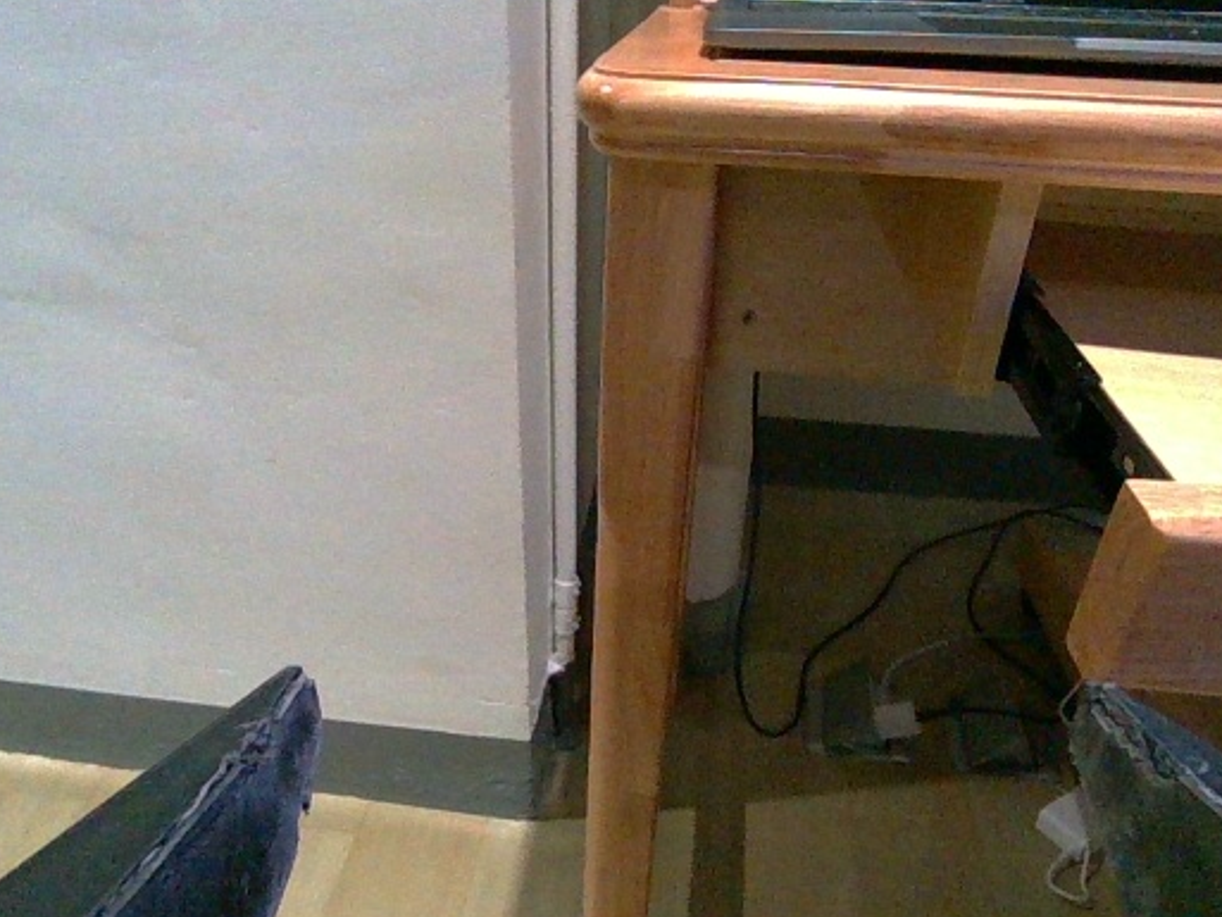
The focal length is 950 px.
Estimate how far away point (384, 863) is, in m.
0.928
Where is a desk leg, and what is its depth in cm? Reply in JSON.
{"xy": [661, 246], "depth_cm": 33.8}
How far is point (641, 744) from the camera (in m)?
0.481
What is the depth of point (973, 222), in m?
0.334
